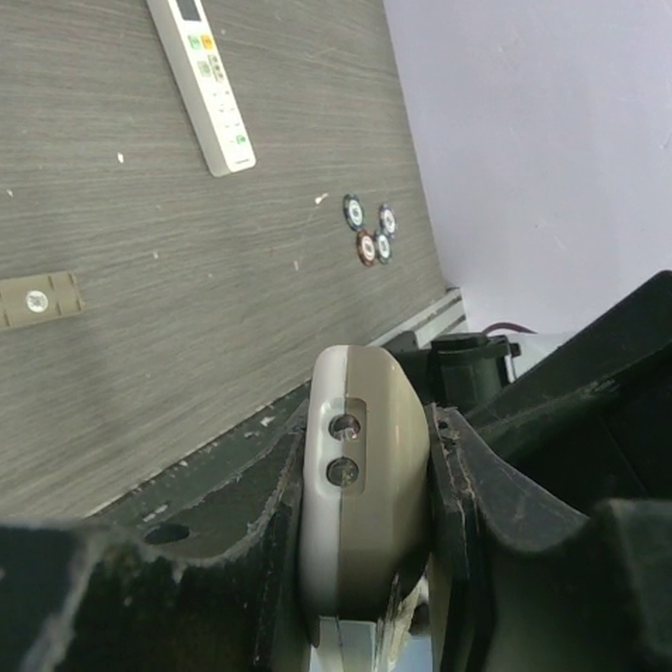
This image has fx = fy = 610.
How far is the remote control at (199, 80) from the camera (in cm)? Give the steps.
Real span: about 3.5 cm
Endpoints: (179, 88), (224, 72)
Span in pixels = sqrt((224 - 179)^2 + (88 - 72)^2) = 48 px
Distance from the camera = focal length * real span / span in pixels = 610 * 3.5 / 48 = 44.5 cm
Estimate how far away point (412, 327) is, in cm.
74.3
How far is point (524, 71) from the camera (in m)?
0.78
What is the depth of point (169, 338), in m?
0.39
